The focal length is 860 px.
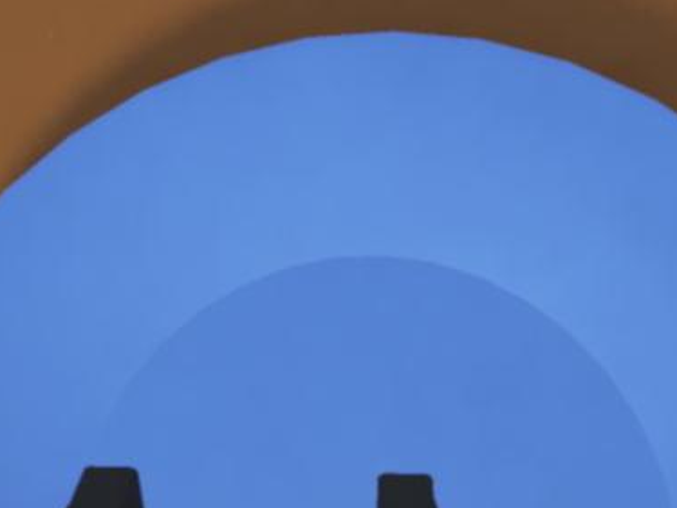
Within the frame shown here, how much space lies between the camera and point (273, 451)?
183 millimetres

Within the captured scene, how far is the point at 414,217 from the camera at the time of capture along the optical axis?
186 mm

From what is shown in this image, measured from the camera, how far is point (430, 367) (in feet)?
0.595

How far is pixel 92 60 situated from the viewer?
217 mm

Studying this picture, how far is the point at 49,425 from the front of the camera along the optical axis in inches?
7.46

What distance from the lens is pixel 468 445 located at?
0.176 meters

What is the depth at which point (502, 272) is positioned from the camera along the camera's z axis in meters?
0.182

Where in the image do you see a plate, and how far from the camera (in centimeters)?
(405,322), 18.5 centimeters

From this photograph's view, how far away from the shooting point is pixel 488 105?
18.2cm
